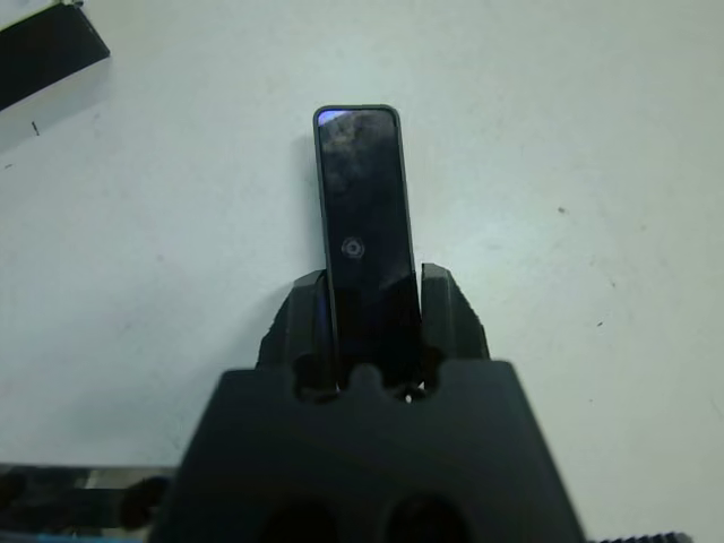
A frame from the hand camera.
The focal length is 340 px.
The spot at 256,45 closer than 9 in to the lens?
Yes.
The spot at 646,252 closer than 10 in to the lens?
Yes.
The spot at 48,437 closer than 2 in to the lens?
No.
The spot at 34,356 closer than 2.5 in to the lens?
No.
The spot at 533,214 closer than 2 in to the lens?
No.
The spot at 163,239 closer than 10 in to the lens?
Yes.
